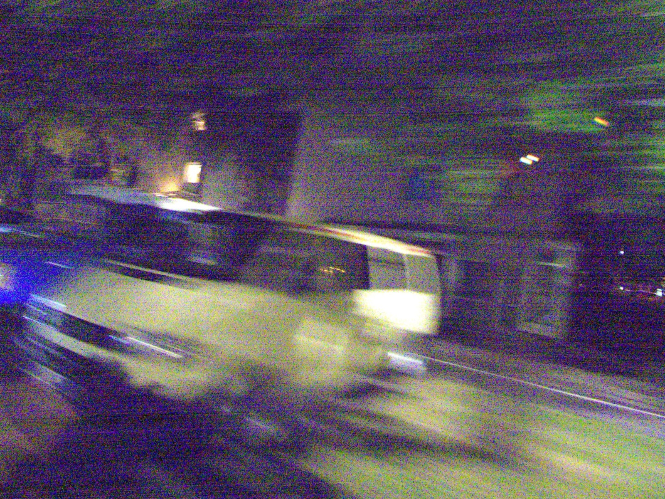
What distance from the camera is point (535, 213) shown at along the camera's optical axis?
10.1 feet

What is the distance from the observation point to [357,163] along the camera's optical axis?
187 inches

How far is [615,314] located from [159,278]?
897 inches

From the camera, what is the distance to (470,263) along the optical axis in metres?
14.3

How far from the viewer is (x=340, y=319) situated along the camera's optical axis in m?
3.95

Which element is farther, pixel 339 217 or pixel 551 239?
pixel 339 217

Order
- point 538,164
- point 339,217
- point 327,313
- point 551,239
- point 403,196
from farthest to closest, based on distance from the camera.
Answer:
1. point 339,217
2. point 403,196
3. point 551,239
4. point 327,313
5. point 538,164

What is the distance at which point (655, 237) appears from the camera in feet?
30.0

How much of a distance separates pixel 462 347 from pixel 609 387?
307 cm

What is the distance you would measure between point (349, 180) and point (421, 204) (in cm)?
325

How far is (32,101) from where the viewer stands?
10191 mm

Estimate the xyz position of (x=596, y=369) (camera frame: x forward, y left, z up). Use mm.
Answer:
(9257, -6005, -2635)

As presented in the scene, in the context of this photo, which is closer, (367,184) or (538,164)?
(538,164)

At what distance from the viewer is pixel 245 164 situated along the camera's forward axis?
748 inches

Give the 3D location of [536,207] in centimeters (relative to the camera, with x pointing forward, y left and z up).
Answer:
(306, -152, 30)

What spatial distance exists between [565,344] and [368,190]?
852 cm

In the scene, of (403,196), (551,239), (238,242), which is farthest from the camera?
(403,196)

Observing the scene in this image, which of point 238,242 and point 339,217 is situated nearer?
point 238,242

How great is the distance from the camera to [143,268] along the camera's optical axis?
10.2 ft

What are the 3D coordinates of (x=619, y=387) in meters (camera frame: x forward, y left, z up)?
(7.37, -5.22, -2.41)

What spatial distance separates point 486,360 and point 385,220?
8162 millimetres

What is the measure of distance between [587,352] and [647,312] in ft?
42.8

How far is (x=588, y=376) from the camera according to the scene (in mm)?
8122
